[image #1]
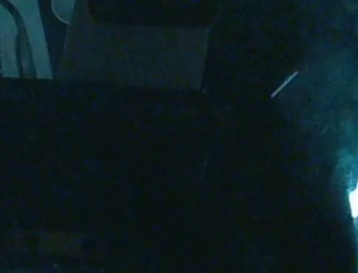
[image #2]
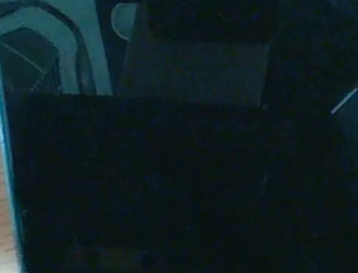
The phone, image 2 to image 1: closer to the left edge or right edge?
Left edge.
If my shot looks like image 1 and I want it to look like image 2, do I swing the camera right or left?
Left.
